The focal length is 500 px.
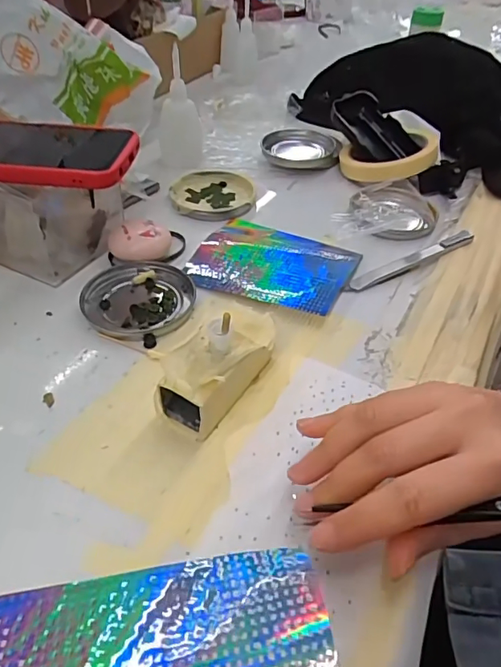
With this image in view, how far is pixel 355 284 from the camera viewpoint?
1.254 feet

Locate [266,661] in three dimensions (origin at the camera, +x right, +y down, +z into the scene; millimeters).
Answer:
(4, 88, 133)

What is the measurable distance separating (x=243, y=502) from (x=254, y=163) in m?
0.393

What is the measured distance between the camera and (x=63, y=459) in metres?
0.265

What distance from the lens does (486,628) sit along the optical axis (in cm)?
35.3

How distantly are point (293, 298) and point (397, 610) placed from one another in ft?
0.675

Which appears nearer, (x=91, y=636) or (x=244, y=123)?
(x=91, y=636)

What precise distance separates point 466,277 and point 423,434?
0.213 m

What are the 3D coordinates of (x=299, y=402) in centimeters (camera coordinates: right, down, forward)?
(2.9, 4.1, 29.8)

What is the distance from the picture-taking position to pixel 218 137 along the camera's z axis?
585mm

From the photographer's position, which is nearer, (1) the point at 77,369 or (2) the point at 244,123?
(1) the point at 77,369

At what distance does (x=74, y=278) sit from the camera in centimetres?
38.2

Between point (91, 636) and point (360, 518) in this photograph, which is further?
point (360, 518)

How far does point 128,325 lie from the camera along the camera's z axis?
0.342m

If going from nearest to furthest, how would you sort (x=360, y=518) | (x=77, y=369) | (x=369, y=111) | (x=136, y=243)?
1. (x=360, y=518)
2. (x=77, y=369)
3. (x=136, y=243)
4. (x=369, y=111)

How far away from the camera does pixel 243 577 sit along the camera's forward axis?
0.157 m

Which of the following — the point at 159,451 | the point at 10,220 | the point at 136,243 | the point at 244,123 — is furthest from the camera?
the point at 244,123

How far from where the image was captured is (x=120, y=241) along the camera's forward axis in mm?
386

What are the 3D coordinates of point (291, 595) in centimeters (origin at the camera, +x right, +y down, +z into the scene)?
(1.2, 7.9, 15.0)

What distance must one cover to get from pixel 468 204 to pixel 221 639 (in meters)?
0.452

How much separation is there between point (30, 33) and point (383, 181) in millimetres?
339

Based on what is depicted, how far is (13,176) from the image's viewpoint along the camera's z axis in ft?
1.086

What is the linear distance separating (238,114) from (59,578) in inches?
22.20
